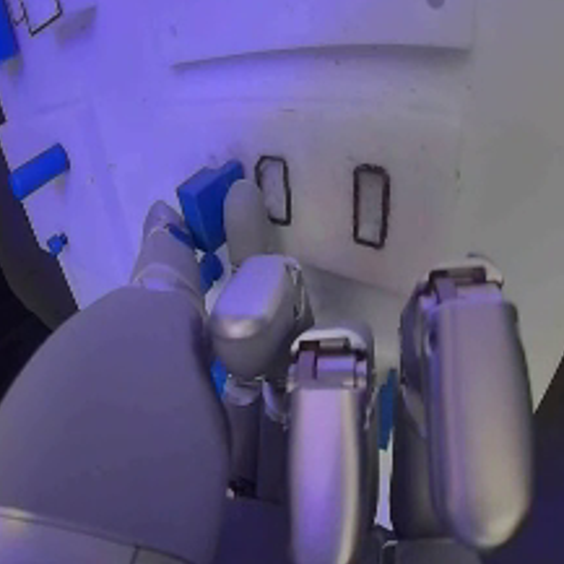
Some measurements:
- What's the camera depth reading for the point at column 328, row 282?
- approx. 6.0 inches
- How far away does the point at column 81, row 193 sit from the point where this was shot?
- approx. 7.8 inches
- Which object lies further away from the lens, the point at column 22, row 328 or the point at column 250, row 157?
- the point at column 22, row 328
- What is the depth value of the point at column 100, row 274?
- approx. 9.4 inches
- Is the separation between the point at column 81, row 81 and the camera under 12 inches? Return a boolean.
- true
- Given 9 inches, is the point at column 424, row 50 nearer the camera than that? Return a boolean.
- true
- how far away is the point at column 424, row 50 from the point at column 22, row 328
- approx. 47.2 inches
- Judging from the image, how far is the point at column 81, row 193 from the point at column 250, row 157?
- approx. 5.2 inches
